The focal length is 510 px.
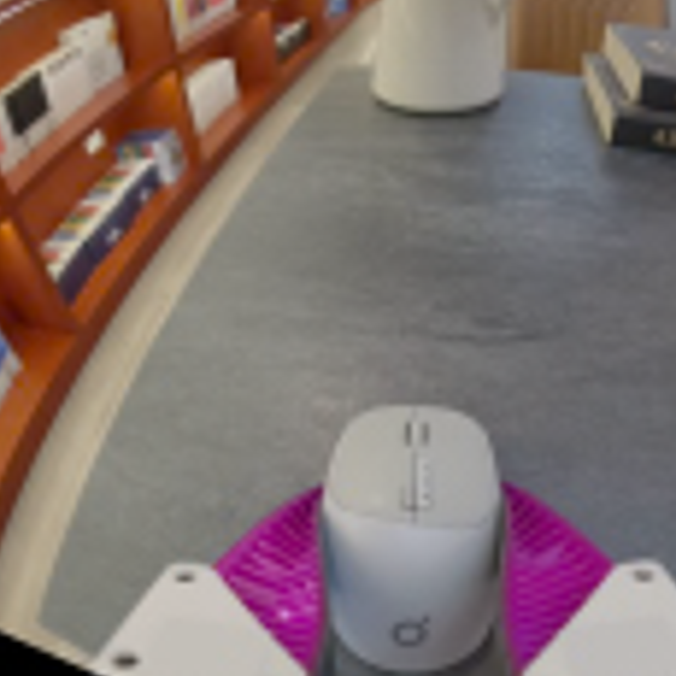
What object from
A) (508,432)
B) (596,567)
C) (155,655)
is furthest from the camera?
(508,432)

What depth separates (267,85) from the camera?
2256 millimetres

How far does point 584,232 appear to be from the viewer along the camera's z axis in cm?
29.3

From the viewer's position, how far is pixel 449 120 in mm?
412

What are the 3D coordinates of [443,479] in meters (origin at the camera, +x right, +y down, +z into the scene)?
(0.027, 0.037, 0.130)

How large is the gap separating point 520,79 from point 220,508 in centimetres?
49.4

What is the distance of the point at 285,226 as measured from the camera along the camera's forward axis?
1.096 ft

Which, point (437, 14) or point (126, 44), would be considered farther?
point (126, 44)

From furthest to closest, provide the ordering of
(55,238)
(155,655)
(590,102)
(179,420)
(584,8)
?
(55,238)
(584,8)
(590,102)
(179,420)
(155,655)

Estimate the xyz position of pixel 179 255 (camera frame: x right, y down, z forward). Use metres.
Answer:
(-0.522, -0.257, 1.607)

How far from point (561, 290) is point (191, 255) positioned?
4.836ft

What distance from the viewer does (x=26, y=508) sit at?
1.045 meters

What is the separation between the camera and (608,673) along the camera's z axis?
63mm

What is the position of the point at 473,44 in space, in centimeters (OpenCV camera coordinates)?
(11.2, -25.5, 38.4)

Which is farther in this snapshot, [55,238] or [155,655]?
[55,238]

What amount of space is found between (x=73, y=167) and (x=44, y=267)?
535mm

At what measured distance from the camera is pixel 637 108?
0.339 m

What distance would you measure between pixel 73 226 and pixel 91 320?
0.354 metres

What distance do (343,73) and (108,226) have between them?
1227 mm

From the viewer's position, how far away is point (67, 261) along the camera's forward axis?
1.342 metres

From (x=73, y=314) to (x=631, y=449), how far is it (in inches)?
53.78

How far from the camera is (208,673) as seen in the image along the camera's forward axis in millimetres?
72
